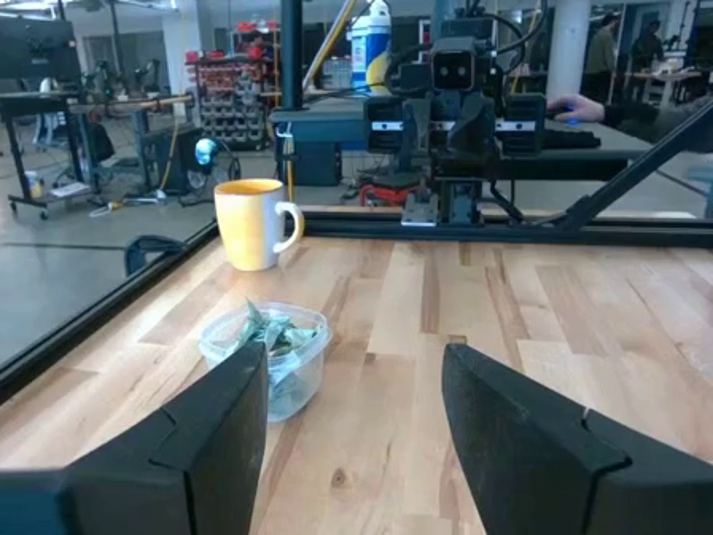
- Can you tell how far point (478, 7) is from the camera? (Unit: cm) No need to be exact.
- 52 centimeters
- What distance is point (637, 203) from the camera at? (Unit: cm) No need to be exact.
- 67 centimeters
- How far back from the lens is point (201, 123)? (Unit: cm) No need to be exact.
- 364 centimeters
- How far is point (218, 429) away from point (8, 277)? (Unit: cm) No need to be exact.
- 266 centimeters
- Measure the straight-line distance from point (215, 109) to point (144, 161). (Unit: cm) No need to be exact.
- 67 centimeters
